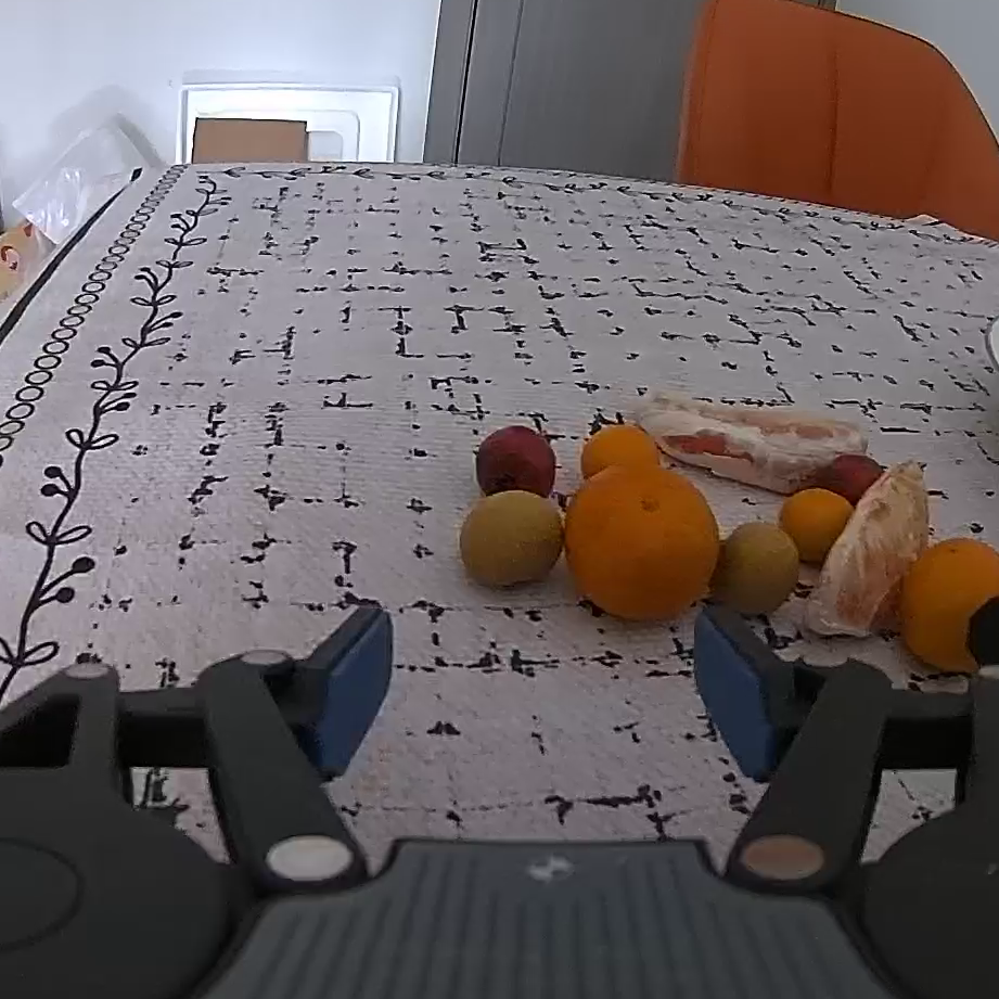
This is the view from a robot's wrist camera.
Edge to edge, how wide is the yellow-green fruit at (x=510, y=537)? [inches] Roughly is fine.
The yellow-green fruit at (x=510, y=537) has a width of 1 in.
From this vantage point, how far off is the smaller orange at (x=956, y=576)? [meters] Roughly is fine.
Along the camera's viewing axis, the smaller orange at (x=956, y=576) is 0.20 m out.
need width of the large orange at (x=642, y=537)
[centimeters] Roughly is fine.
The span of the large orange at (x=642, y=537) from edge to edge is 4 cm.
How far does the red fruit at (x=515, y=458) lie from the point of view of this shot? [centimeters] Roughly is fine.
The red fruit at (x=515, y=458) appears at a camera distance of 23 cm.
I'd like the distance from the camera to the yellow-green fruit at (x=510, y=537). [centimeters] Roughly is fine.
Seen from the camera, the yellow-green fruit at (x=510, y=537) lies at a depth of 20 cm.
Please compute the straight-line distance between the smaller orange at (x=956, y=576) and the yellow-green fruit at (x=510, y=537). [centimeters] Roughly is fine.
In the real scene, the smaller orange at (x=956, y=576) and the yellow-green fruit at (x=510, y=537) are separated by 12 cm, point to point.
